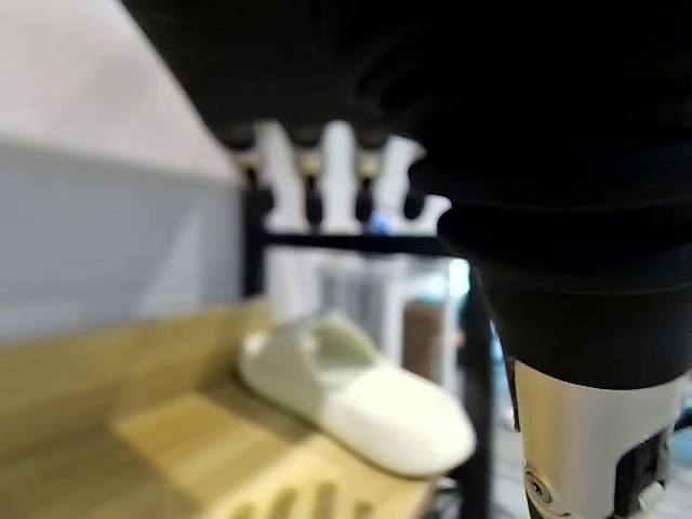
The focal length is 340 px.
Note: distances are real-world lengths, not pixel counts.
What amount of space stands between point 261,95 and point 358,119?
26 millimetres

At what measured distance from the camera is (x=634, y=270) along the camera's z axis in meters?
0.060

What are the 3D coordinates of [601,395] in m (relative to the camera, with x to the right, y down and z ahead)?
(0.060, 0.028, 0.082)

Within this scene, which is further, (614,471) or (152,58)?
(152,58)

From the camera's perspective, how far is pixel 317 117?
9.2cm

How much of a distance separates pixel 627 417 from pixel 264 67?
12.0cm

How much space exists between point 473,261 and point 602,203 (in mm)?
27

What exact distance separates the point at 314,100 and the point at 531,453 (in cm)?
11.5

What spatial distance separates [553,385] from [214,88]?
11.6 cm

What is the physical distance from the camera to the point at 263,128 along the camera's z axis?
111 mm

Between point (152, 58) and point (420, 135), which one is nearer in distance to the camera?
point (420, 135)

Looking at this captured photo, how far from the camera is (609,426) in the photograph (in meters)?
0.084

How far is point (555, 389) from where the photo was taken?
0.287 feet

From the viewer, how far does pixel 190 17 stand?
0.224ft

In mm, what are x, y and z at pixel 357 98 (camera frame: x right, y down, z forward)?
(1, -39, 73)

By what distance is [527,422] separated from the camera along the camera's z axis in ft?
0.324

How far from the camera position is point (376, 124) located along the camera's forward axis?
0.094 metres

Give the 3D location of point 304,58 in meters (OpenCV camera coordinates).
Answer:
(-0.011, -0.048, 0.073)

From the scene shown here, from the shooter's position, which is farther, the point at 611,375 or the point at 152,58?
the point at 152,58

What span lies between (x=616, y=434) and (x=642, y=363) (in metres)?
0.022

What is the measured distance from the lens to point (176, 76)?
8.4cm
